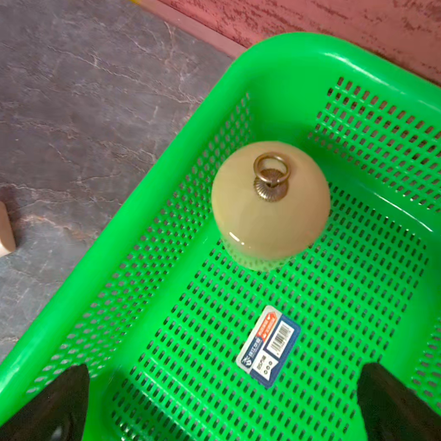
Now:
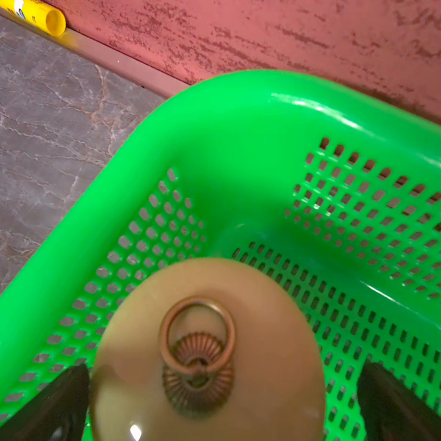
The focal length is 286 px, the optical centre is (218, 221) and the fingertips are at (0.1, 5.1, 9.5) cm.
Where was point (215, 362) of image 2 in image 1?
[280, 179]
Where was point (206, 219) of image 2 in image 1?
[258, 131]
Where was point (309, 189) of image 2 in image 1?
[327, 114]
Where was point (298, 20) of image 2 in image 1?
out of view
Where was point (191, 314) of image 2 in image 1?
[267, 161]
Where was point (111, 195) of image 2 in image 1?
[219, 104]
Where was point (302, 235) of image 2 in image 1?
[318, 151]
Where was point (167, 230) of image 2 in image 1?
[239, 133]
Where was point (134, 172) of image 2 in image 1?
[229, 90]
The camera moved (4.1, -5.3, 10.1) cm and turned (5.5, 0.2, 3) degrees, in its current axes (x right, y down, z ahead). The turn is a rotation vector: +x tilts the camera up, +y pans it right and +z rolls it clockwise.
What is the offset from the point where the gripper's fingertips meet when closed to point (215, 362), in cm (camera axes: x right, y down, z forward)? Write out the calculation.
In image 1: (280, 179)
Lens distortion: small, but non-square pixels can throw off triangulation
Depth ~ 8.6 cm
Right of the camera ~ -0.1 cm
Down from the camera ~ 4.0 cm
Offset = (right, down, depth) - fingertips = (-0.1, 4.0, 8.6) - (0.1, 5.1, 9.5) = (-0.2, -1.1, -0.9) cm
Is that point where the fingertips would close? maybe
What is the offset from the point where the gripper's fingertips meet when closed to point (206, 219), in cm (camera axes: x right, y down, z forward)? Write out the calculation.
In image 1: (258, 131)
Lens distortion: small, but non-square pixels can throw off triangulation
Depth ~ 19.2 cm
Right of the camera = (x - centre x) * depth / focal length = (206 - 218) * 19.2 / 286 = -0.8 cm
Down from the camera = (y - centre y) * depth / focal length = (219 - 221) * 19.2 / 286 = -0.1 cm
Offset = (right, down, depth) - fingertips = (-0.8, -0.1, 19.2) - (0.1, 5.1, 9.5) = (-0.9, -5.2, 9.7) cm
Is that point where the fingertips would close? no
